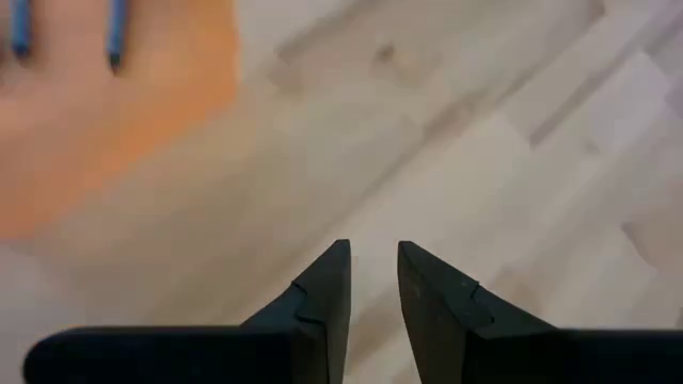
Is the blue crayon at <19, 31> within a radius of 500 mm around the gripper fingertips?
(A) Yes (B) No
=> A
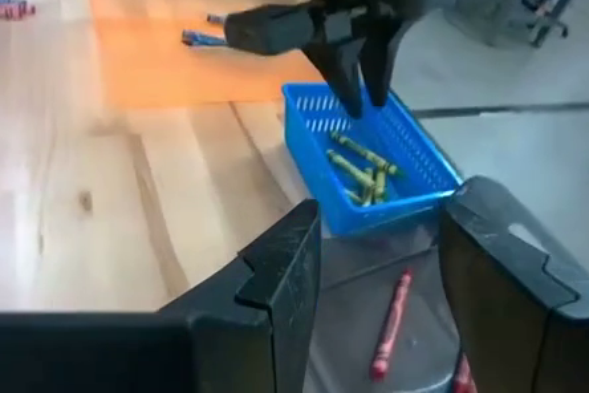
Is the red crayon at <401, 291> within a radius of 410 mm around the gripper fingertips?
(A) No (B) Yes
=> B
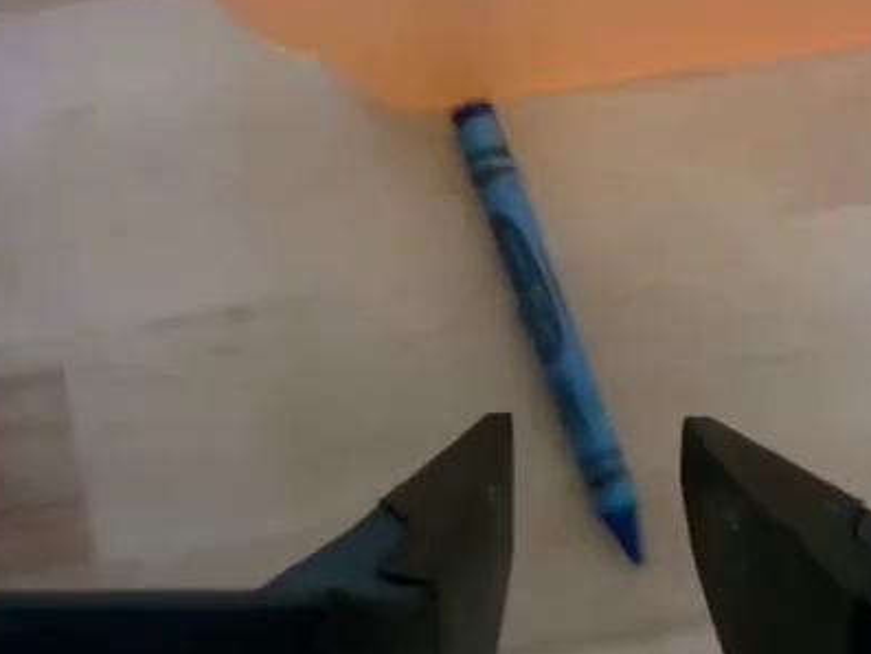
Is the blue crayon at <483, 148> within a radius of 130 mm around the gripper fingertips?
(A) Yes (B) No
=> A
